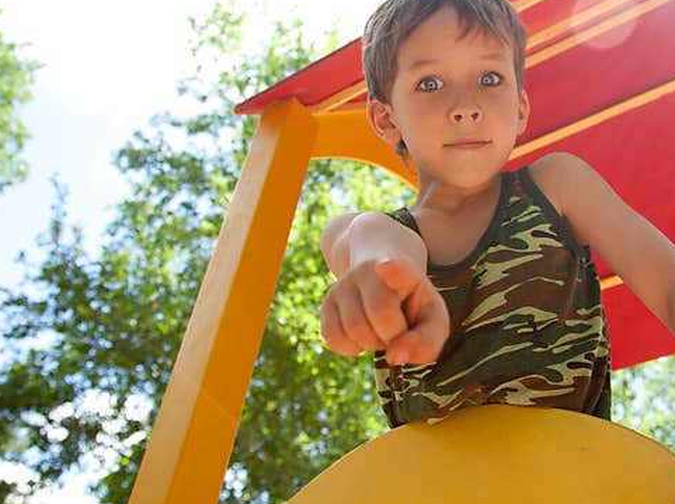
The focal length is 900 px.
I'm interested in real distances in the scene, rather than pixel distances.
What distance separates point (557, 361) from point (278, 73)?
1423 cm

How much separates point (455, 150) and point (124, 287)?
1342cm

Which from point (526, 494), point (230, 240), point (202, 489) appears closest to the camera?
point (526, 494)

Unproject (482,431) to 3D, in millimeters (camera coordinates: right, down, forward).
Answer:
(163, 203, 1002)

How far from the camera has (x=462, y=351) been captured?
3.66 feet

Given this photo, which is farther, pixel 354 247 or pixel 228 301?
pixel 228 301

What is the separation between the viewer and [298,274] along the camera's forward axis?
43.5ft

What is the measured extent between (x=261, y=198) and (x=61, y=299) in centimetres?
1305

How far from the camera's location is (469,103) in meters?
1.24

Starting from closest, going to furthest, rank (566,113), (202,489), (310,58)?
(202,489) → (566,113) → (310,58)

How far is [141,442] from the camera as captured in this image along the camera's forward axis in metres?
13.3

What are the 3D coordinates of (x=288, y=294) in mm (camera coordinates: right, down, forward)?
(-682, 596, 12881)

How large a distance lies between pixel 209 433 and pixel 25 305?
45.2 feet

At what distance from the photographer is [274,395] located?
41.6 feet

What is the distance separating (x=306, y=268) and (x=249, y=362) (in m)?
11.5

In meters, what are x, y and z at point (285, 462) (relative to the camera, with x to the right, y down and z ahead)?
(-0.68, 2.83, 12.21)

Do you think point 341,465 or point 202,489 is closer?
point 341,465

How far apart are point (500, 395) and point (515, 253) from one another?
0.67ft

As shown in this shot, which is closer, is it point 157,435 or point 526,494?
point 526,494

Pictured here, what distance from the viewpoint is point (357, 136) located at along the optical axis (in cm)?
238

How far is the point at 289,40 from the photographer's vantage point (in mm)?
15309

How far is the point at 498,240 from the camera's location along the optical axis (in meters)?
1.20

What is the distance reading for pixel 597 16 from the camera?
7.08 ft
